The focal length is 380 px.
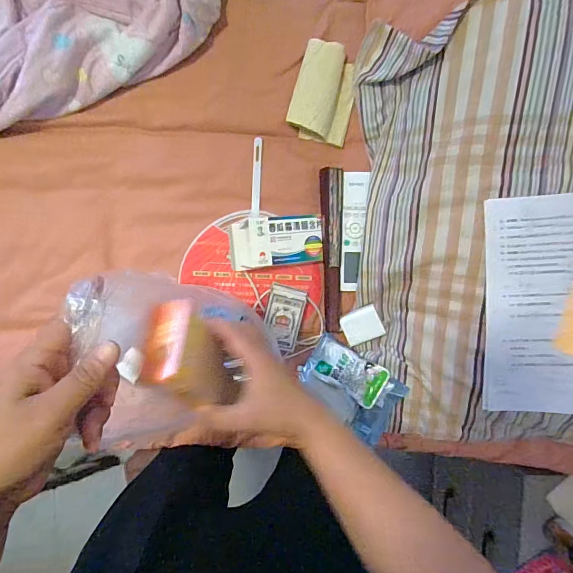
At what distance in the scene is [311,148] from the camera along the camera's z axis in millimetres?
628

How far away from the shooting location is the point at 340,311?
631 mm

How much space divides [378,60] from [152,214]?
43.8cm

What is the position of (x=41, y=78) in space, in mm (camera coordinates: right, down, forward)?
(-355, -301, 529)

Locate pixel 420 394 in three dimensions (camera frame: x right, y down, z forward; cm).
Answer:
(20.8, 16.8, 60.2)

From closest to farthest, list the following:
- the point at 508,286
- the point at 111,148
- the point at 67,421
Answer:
the point at 67,421 < the point at 508,286 < the point at 111,148

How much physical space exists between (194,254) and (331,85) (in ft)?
1.122

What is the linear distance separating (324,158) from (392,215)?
0.150m

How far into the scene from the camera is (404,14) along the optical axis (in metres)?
0.592

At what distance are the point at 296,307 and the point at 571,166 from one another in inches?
16.65

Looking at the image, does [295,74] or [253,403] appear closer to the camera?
[253,403]

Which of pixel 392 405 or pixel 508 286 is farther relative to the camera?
pixel 392 405

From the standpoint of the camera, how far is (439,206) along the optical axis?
55.6 cm

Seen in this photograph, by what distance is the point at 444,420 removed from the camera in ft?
2.014

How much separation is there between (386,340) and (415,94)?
0.389 metres

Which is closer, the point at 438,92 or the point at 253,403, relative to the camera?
the point at 253,403

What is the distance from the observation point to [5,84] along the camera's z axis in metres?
0.522

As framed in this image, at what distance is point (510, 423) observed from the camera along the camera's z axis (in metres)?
0.605

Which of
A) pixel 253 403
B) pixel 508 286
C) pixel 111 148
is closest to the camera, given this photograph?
pixel 253 403

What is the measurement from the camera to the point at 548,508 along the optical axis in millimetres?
752

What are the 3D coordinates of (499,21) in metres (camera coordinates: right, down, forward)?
(0.295, -0.369, 0.529)

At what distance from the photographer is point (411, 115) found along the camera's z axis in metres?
0.593

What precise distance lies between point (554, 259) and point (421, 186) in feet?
0.653
